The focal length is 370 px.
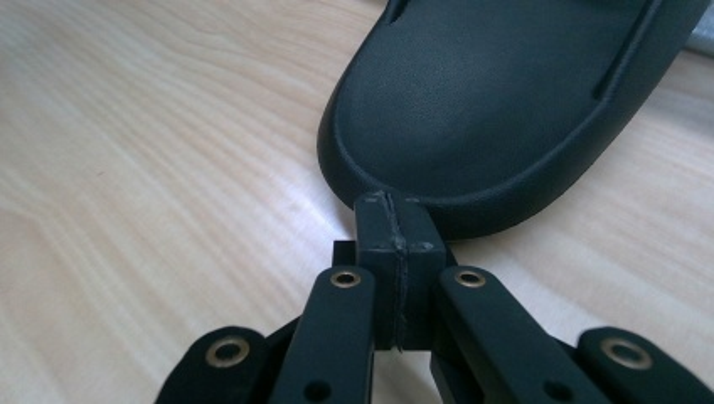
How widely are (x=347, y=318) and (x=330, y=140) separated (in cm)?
6.8

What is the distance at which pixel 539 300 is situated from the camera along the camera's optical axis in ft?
0.36

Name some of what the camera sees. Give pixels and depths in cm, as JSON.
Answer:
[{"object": "black slipper", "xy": [495, 108], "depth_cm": 10.2}]

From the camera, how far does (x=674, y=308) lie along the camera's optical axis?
0.343ft

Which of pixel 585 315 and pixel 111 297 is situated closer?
pixel 585 315

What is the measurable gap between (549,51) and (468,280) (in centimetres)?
7.8

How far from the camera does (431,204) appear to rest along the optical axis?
0.09 meters

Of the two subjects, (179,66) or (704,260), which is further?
(179,66)

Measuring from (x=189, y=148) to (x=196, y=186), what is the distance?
0.02 metres

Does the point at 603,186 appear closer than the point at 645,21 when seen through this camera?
No

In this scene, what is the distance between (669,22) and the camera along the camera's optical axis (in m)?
0.09

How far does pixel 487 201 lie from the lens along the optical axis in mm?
91

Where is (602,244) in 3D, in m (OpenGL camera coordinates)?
(0.078, -0.014, -0.116)

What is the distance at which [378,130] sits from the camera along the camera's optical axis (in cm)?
11.3

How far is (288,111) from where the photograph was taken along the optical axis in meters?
0.16

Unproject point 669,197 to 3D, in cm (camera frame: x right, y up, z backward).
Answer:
(10.5, 0.1, -12.1)

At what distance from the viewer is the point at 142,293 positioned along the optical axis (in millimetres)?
126
